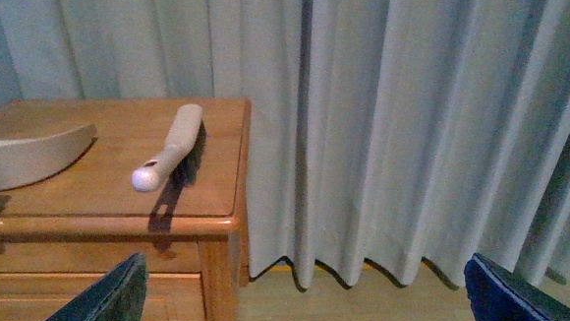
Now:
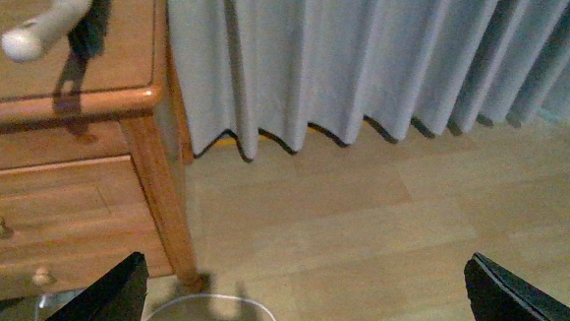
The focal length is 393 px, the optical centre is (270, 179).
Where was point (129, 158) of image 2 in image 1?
[198, 276]
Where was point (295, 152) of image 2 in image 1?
[349, 286]
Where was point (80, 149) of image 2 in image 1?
[159, 263]
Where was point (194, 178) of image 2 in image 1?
[247, 301]
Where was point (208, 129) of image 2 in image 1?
[267, 254]
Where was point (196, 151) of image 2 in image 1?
[252, 274]
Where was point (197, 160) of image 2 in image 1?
[252, 283]
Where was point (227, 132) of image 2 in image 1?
[284, 259]
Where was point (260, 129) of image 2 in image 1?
[317, 260]
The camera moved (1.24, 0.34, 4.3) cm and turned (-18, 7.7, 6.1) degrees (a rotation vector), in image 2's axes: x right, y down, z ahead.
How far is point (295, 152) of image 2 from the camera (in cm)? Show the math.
Same point in image 1: (349, 286)
Lens distortion: small
With the camera's turn undone = (349, 286) rotated by (18, -7.7, -6.1) degrees = (297, 154)
Disparity in x = 297 - 295 = 2 px, too small to triangulate
Estimated depth ≈ 103.4 cm
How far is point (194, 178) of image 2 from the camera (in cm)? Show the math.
Same point in image 1: (247, 301)
Lens distortion: small
With the camera's turn undone = (247, 301) rotated by (18, -7.7, -6.1) degrees = (202, 179)
Disparity in x = 202 - 194 = 8 px, too small to triangulate
Estimated depth ≈ 99.5 cm
